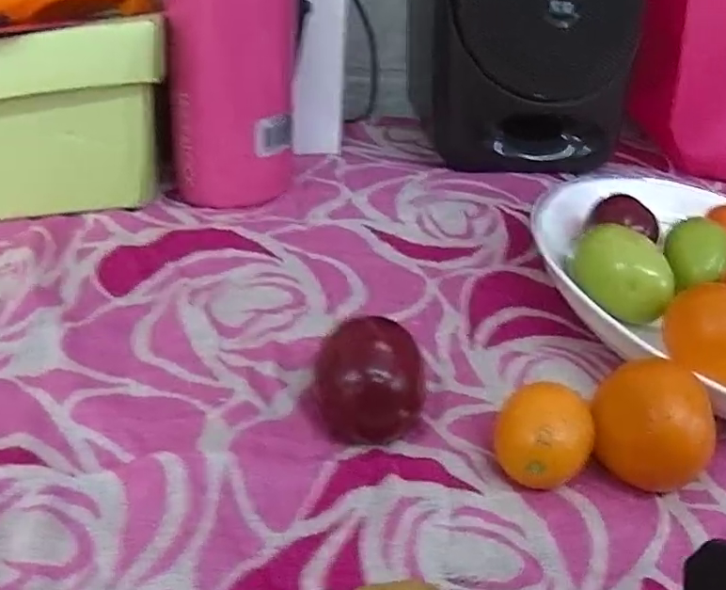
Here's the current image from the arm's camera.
From the camera's point of view, which is nearer: the point at x=425, y=486 or the point at x=526, y=293?
=> The point at x=425, y=486
Based on this photo, what's the distance between the point at x=126, y=234 and the point at x=328, y=11?
=> 0.170 metres
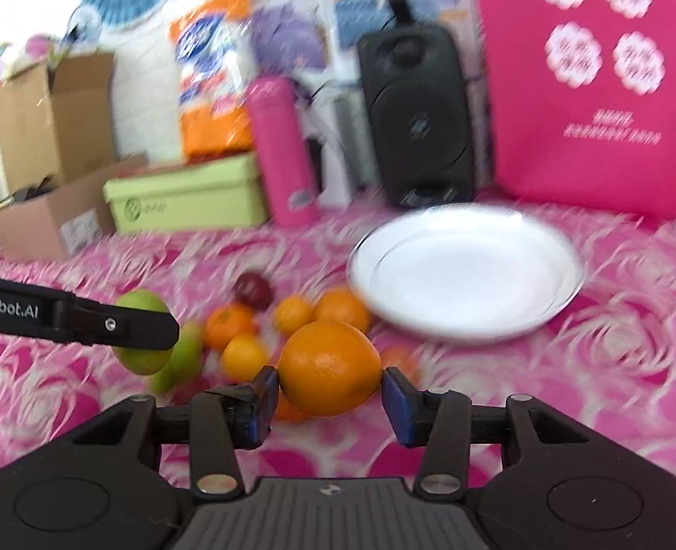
From the camera's point of view, which is nearer: the point at x=258, y=63 or the point at x=559, y=15?
=> The point at x=559, y=15
Based on this photo, what's the distance between the point at x=186, y=133 and the point at x=281, y=414?
=> 0.456 metres
